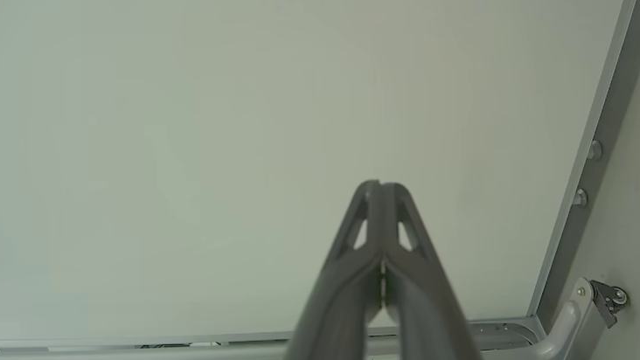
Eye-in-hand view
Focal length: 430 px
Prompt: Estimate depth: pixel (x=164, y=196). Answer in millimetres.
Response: Approx. 734mm.

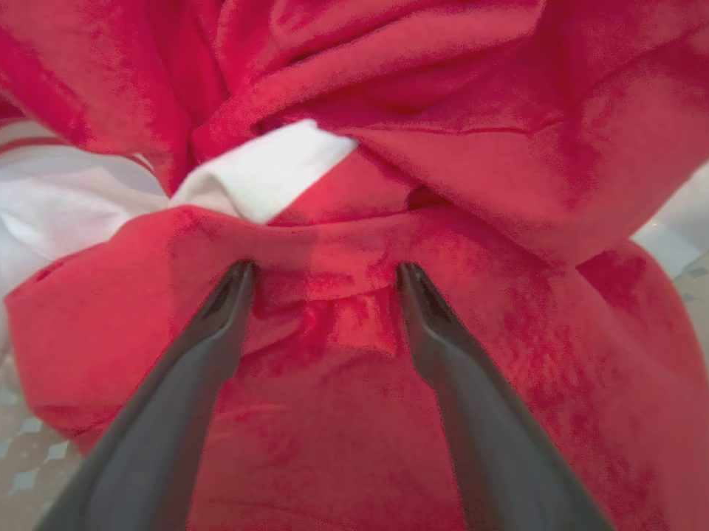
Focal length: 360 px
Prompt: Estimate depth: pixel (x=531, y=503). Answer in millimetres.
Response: Approx. 57mm.

